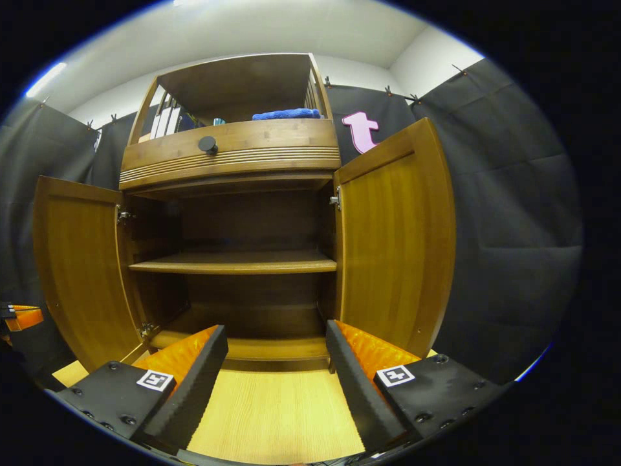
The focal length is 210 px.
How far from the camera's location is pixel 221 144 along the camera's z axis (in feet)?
1.34

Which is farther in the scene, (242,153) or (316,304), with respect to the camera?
(316,304)

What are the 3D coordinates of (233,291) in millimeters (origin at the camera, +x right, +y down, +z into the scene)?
(-313, 279, 790)

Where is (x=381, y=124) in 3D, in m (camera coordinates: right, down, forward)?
(0.413, -0.649, 0.931)

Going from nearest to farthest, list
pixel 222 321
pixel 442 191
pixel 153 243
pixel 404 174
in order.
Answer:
pixel 442 191 → pixel 404 174 → pixel 153 243 → pixel 222 321

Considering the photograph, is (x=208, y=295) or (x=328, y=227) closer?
(x=328, y=227)

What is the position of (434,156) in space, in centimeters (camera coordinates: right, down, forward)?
(12.6, -8.3, 16.6)

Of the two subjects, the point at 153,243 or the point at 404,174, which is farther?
the point at 153,243

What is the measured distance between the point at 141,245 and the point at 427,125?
67.9cm

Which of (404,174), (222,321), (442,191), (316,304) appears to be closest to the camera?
(442,191)

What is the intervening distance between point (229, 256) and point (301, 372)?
1.520 feet

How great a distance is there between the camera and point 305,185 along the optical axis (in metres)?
0.55

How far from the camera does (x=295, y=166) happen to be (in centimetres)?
42.9

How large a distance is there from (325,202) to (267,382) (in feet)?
1.99

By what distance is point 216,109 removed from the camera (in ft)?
2.54

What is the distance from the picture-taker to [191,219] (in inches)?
29.27

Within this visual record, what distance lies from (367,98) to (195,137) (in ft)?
3.43

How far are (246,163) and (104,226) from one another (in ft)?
1.25

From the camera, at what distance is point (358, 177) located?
35.0cm

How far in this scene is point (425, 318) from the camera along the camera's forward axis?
0.18 m

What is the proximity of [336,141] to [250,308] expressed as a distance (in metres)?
0.77

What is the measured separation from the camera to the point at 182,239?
0.72m

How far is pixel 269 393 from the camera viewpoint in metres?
0.38
